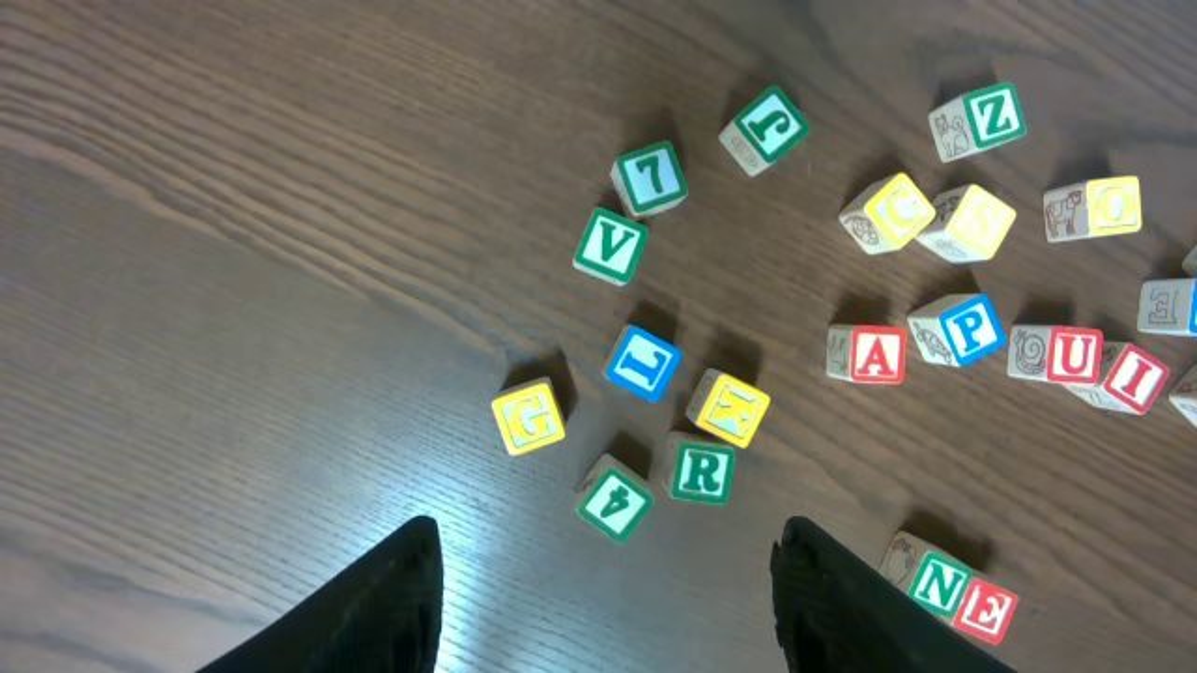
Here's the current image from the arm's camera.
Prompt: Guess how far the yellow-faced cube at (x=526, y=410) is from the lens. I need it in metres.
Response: Somewhere near 0.304 metres.

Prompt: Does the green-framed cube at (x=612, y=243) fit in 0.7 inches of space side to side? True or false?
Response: False

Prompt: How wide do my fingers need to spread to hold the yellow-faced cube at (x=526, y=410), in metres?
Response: Maybe 0.031 metres.

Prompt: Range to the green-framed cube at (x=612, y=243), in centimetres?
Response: 30.4 centimetres.

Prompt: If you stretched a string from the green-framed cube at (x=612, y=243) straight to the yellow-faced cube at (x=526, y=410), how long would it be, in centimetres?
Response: Somewhere around 9.3 centimetres.

